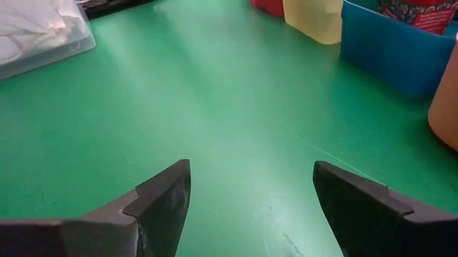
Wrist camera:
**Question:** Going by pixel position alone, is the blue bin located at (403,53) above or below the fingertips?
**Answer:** In the 2D image, the blue bin located at (403,53) is above the fingertips.

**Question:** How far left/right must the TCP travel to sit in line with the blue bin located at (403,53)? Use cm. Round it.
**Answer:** To line the gripper up with the blue bin located at (403,53), it needs to move 15 centimeters right.

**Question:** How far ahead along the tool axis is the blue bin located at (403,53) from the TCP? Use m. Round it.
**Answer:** Measured along the approach axis, the fingertips are short of the blue bin located at (403,53) by 0.13 meters.

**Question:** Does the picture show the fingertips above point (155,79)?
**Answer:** No.

